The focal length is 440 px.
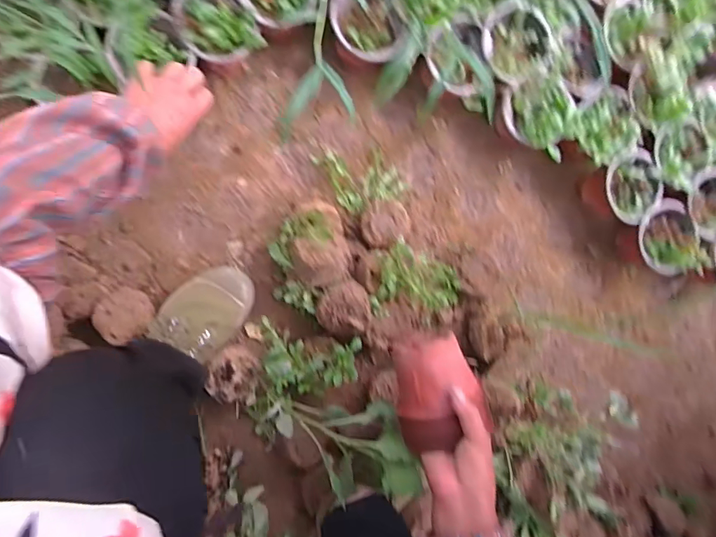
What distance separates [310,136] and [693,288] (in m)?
0.606

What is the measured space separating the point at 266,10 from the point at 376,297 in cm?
39.3

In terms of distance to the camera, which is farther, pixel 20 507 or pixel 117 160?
pixel 117 160

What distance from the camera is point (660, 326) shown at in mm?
696

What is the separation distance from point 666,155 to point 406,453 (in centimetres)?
55.1

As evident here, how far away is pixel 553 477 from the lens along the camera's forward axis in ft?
1.853

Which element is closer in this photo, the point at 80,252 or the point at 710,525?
the point at 80,252

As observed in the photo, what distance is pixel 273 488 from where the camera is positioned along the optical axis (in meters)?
0.621

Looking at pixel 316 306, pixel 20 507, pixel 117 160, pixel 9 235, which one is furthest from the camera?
pixel 316 306

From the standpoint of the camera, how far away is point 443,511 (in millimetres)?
421

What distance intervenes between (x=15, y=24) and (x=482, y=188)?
0.629m

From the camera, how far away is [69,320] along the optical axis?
0.542 meters

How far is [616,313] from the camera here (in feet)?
2.265

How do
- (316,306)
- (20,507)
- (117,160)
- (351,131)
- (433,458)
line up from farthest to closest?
1. (351,131)
2. (316,306)
3. (433,458)
4. (117,160)
5. (20,507)

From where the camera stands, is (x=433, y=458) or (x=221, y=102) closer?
(x=433, y=458)

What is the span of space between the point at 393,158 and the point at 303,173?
5.27 inches

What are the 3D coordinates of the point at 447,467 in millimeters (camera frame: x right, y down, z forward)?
(89, 197, 432)

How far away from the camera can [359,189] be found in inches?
24.88

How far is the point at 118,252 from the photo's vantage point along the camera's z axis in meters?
0.589

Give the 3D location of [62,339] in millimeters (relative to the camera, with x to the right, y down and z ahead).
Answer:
(-358, 86, 529)

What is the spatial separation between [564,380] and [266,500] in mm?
483

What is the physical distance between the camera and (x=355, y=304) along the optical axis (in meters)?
0.558

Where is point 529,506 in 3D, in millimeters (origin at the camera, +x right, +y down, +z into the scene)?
(226, 315, 577)
